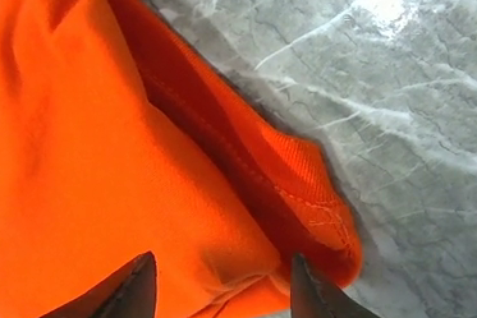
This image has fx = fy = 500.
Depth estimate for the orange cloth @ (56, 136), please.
approx. 187 millimeters
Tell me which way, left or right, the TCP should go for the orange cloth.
left
